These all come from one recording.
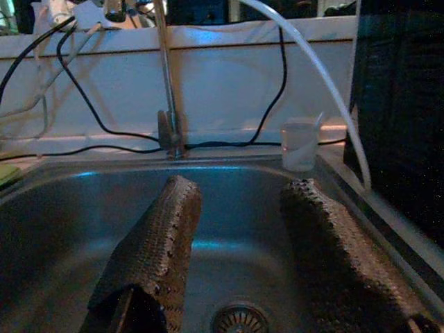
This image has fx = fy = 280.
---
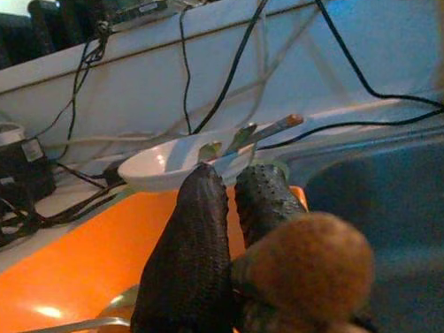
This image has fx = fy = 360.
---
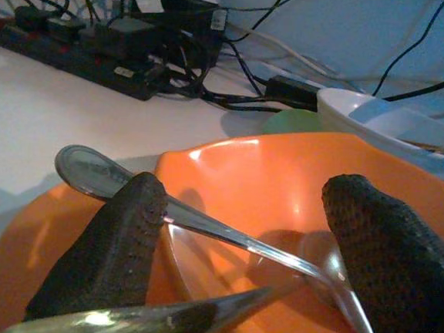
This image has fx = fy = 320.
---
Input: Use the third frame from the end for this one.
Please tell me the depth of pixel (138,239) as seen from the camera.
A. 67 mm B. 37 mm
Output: A.
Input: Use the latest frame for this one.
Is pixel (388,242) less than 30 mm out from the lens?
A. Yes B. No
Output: B.
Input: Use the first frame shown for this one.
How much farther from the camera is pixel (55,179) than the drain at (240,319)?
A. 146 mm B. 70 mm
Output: B.
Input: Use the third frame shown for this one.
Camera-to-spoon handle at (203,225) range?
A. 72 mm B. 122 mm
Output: B.
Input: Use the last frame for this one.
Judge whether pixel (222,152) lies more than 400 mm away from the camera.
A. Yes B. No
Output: B.
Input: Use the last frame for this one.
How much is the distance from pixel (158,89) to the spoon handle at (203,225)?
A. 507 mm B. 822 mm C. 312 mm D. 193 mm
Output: C.
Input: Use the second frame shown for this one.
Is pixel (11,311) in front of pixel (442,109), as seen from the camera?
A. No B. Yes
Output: B.
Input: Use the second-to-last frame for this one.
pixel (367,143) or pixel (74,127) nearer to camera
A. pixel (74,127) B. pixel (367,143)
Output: B.
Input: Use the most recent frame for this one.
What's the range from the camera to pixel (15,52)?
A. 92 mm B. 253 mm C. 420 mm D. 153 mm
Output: C.
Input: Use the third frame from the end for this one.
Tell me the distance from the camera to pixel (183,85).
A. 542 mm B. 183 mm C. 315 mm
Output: A.
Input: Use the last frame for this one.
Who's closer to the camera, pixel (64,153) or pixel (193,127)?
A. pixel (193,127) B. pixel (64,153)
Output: B.
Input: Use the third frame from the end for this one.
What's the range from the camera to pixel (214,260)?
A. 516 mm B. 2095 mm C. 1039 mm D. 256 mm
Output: A.
